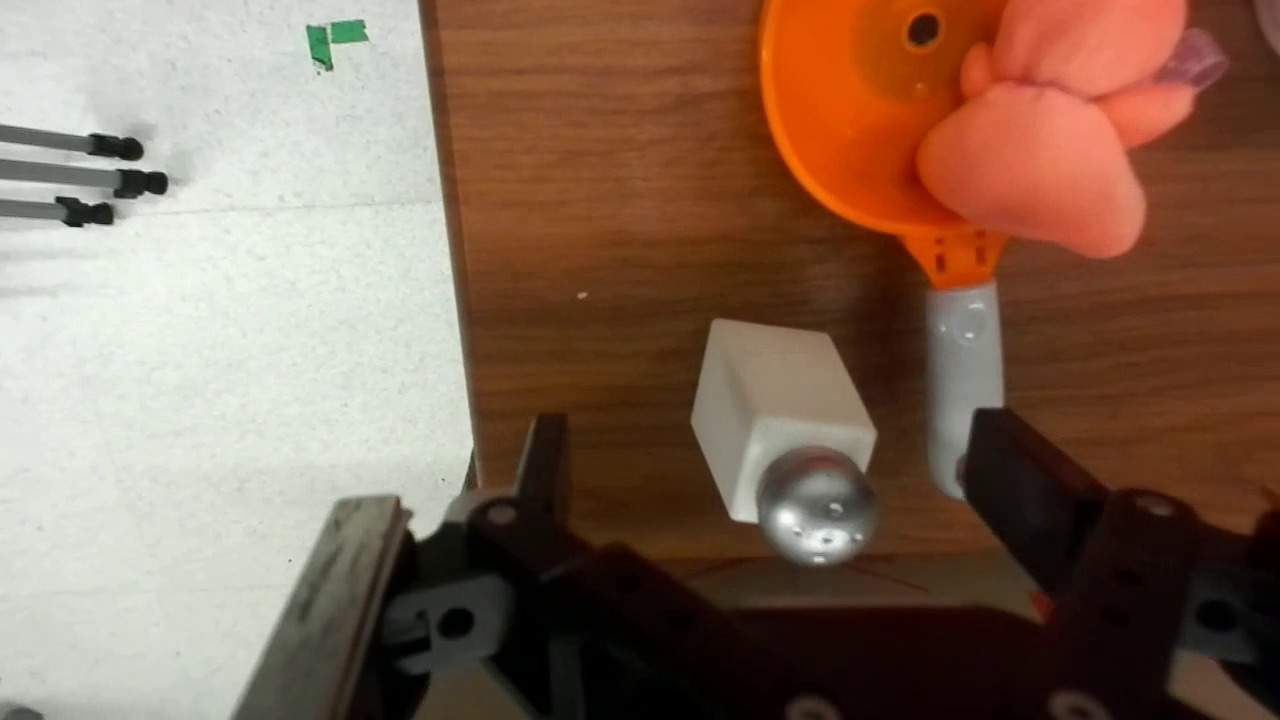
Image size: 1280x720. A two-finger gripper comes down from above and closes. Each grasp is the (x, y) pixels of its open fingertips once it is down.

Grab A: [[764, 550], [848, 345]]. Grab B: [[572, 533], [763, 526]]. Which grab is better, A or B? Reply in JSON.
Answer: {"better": "A", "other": "finger_hits_object"}

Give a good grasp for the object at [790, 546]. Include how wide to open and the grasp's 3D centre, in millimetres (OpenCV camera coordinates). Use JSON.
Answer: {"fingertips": [[671, 489], [911, 401]], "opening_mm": 61, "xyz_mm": [37, 21, 178]}

